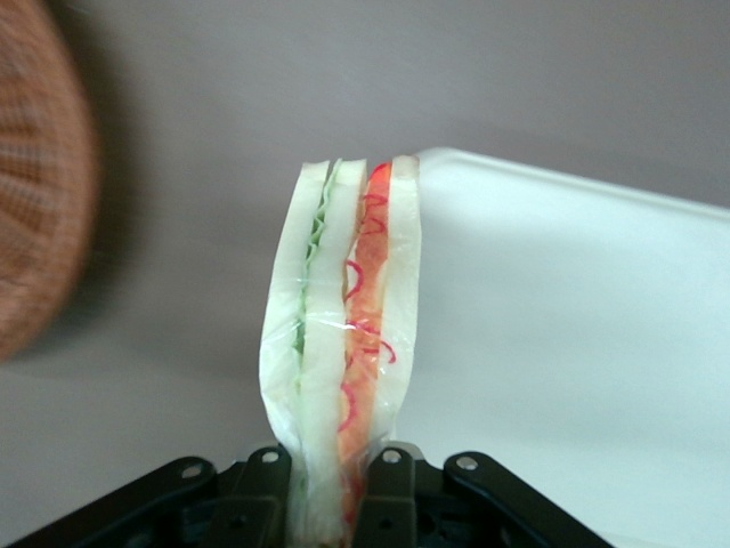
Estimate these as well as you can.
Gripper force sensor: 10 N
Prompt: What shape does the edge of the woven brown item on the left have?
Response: Its visible edge is curved, like part of a circle or oval.

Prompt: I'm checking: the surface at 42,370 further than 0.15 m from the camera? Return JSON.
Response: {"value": true}

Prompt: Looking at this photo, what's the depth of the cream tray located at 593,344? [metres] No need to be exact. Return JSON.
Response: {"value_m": 0.29}

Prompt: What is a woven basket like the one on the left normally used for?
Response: It is normally used for holding or carrying things such as food.

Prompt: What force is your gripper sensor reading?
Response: My gripper force sensor is reading 10 N.

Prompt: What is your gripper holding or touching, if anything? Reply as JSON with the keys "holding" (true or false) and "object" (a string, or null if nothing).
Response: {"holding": true, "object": "wrapped sandwich"}

